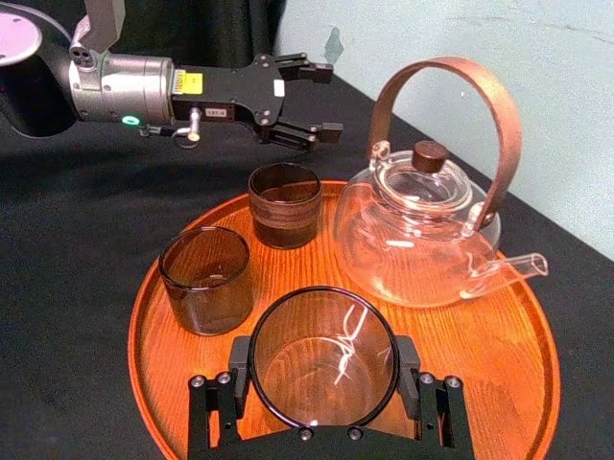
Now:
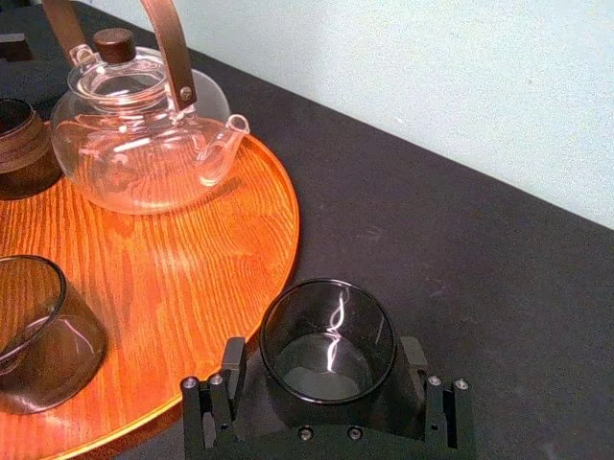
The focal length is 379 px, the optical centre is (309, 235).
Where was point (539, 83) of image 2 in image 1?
out of view
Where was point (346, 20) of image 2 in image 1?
out of view
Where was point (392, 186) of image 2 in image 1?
out of view
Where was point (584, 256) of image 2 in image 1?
out of view
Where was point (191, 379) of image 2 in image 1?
on the gripper
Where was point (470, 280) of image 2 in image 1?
out of view
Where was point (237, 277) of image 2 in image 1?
[484, 406]
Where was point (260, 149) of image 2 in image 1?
hidden
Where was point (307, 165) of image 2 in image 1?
[550, 295]
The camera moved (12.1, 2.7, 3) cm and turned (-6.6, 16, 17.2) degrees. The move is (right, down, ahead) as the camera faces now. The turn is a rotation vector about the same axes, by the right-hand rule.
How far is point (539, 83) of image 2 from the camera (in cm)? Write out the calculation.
Same point in image 1: out of view, so can't triangulate
Estimated depth ≈ 28.6 cm
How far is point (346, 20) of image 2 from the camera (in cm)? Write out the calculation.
Same point in image 1: out of view, so can't triangulate
Estimated depth ≈ 36.2 cm
